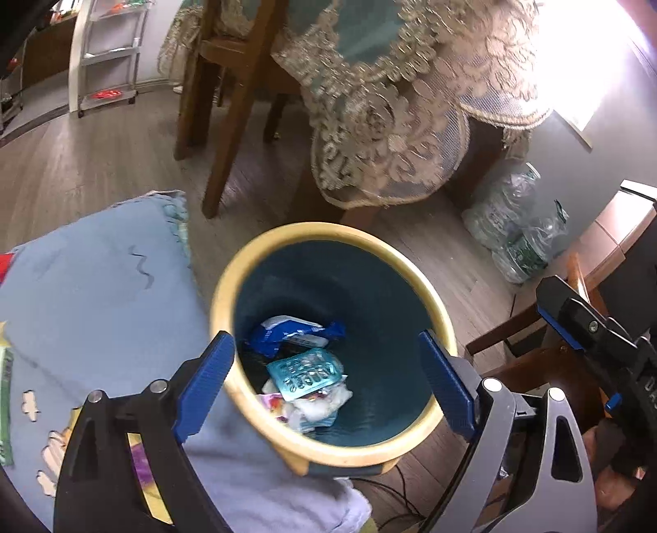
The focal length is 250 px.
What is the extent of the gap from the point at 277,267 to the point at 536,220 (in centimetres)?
125.2

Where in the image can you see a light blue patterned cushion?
(95, 295)

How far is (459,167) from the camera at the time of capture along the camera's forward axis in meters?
1.192

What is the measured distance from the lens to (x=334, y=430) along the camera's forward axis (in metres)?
0.303

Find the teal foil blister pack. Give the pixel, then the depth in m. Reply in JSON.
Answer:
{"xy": [305, 372], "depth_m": 0.343}

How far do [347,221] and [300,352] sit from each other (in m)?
0.209

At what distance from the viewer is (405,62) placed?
171 millimetres

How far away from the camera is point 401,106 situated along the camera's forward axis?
202 millimetres

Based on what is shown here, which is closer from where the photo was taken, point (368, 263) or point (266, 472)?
point (266, 472)

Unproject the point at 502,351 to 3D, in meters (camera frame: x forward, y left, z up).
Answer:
(0.700, -0.629, -0.295)

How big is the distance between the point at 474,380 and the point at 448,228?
110.9 cm

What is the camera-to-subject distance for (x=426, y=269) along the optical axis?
30.93 inches

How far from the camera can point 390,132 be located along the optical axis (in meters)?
0.226

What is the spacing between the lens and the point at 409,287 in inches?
12.25

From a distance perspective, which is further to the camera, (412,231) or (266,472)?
(412,231)

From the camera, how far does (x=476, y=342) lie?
24.14 inches

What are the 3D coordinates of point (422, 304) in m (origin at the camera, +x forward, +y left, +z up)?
(0.301, -0.122, -0.045)

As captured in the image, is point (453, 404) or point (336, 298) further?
point (336, 298)

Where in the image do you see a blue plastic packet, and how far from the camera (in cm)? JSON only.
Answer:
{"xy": [288, 334], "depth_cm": 35.0}

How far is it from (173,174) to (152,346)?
65.0cm
